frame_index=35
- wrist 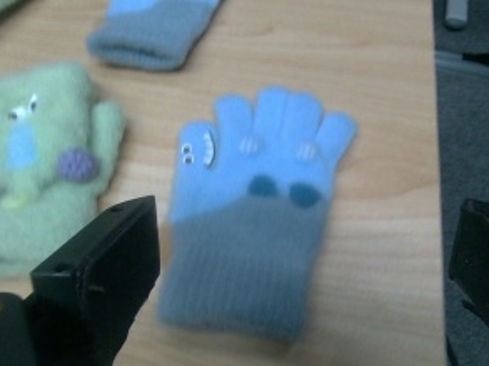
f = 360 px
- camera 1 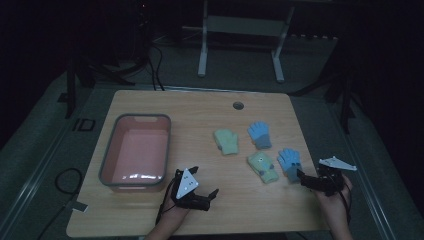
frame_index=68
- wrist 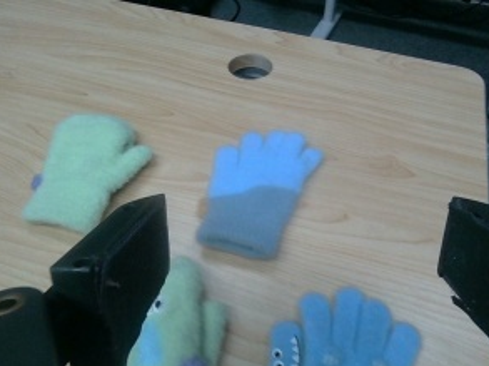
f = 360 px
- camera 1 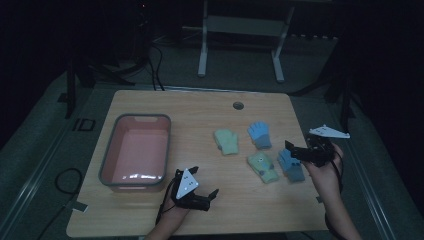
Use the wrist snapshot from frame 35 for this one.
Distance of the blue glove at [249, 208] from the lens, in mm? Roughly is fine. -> Roughly 158 mm
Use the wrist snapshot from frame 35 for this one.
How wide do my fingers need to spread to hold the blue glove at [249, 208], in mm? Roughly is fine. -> Roughly 70 mm
